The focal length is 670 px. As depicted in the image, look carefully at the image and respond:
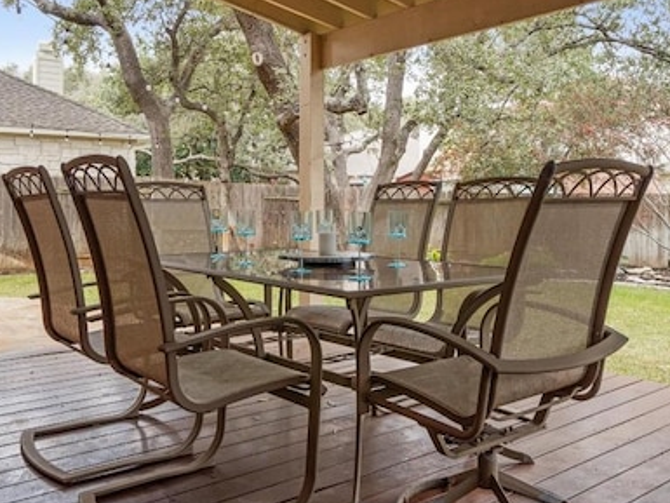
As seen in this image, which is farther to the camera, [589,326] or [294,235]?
[294,235]

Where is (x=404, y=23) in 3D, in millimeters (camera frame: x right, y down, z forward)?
(512, -1675, 4865)

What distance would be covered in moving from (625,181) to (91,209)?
5.60 feet

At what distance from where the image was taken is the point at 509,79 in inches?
291

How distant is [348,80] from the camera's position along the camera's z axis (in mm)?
8534

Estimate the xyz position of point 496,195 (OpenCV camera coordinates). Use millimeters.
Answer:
(798, -276, 3292)

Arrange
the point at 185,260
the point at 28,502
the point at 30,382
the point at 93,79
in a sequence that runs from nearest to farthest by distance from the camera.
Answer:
the point at 28,502 → the point at 185,260 → the point at 30,382 → the point at 93,79

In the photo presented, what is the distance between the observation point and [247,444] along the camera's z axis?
2.89 m

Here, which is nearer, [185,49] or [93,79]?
[185,49]

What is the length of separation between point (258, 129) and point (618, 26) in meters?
5.91

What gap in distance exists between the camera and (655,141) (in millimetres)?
7394

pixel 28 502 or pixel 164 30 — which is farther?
pixel 164 30

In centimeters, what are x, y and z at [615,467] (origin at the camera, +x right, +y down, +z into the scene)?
(109, 84, 263)

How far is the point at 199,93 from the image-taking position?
33.8ft

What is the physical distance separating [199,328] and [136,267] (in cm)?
103

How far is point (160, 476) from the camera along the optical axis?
248 centimetres

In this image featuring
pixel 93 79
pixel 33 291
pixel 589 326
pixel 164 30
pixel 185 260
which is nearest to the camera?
pixel 589 326

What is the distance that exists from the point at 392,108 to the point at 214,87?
3.38 m

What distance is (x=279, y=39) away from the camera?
911cm

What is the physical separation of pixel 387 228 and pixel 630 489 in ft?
6.32

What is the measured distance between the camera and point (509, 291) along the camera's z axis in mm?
1747

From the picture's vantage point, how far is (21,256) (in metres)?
8.66

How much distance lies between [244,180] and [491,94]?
6.73 metres
